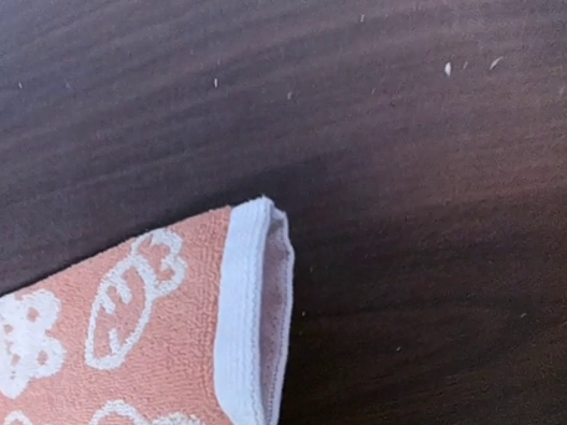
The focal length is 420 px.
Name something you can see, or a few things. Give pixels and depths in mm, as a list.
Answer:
- towel (67, 369): 154 mm

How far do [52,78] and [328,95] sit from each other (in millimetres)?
172

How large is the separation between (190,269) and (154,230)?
1.05 inches

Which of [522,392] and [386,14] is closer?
[522,392]

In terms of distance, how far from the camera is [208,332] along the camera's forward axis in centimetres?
13.9

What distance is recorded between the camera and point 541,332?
12.8 centimetres

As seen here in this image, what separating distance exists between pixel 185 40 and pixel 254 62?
0.150 feet

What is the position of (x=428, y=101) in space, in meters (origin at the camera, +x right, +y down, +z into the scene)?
(0.061, -0.047, 0.166)

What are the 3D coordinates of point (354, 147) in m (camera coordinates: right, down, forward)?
(0.029, -0.026, 0.166)

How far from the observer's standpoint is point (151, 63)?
20.8cm

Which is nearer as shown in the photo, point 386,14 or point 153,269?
point 153,269

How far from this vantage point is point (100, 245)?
0.177 m

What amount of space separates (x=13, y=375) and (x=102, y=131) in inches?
5.13

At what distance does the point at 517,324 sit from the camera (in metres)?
0.131

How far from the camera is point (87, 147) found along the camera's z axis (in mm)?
199

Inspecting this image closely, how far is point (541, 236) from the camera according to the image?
0.139m

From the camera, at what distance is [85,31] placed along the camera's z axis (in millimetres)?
234

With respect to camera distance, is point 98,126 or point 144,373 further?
point 98,126
